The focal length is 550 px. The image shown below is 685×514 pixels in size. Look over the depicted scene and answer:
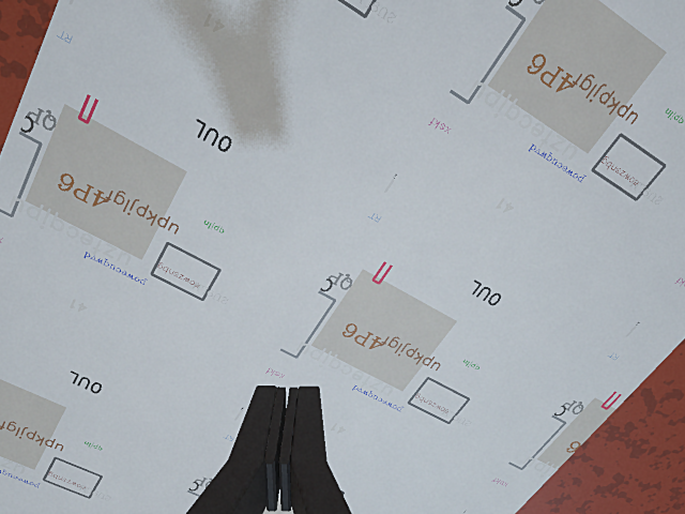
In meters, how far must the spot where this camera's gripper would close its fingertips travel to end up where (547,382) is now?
0.108

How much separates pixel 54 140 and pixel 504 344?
14.9cm

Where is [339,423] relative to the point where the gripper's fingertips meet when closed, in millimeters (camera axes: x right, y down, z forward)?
(11, 26, 74)

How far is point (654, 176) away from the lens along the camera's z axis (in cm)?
15.9

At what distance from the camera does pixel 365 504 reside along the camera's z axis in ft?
0.675

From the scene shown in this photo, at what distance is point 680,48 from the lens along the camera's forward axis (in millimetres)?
145

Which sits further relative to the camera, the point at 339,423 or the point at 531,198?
the point at 339,423

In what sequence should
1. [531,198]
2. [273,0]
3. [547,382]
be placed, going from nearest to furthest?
1. [273,0]
2. [531,198]
3. [547,382]

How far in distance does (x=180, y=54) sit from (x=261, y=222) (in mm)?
50

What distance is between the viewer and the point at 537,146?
155mm

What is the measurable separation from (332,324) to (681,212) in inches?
4.37

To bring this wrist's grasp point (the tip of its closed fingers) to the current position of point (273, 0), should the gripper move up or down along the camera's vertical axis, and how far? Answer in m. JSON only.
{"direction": "up", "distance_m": 0.097}

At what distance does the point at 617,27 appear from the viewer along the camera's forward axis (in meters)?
0.143

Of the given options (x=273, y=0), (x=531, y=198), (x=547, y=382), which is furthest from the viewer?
(x=547, y=382)

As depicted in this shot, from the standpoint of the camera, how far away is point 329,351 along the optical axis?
7.06 inches

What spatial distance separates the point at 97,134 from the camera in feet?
0.493

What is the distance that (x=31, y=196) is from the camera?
0.157 metres

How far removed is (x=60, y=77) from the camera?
144 millimetres

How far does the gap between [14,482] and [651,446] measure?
0.757 ft

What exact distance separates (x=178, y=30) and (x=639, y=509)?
9.10 inches

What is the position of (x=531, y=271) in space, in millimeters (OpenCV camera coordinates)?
(59, 5, 170)

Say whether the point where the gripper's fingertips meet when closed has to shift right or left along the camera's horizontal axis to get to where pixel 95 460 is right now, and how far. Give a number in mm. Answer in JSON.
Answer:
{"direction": "left", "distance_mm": 76}

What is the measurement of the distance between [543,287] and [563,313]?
0.012 metres

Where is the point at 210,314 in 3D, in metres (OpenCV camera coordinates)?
(-0.042, 0.018, 0.173)

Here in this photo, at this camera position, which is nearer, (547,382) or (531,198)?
(531,198)

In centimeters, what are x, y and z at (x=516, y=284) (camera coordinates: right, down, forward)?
(5.5, 0.9, 17.1)
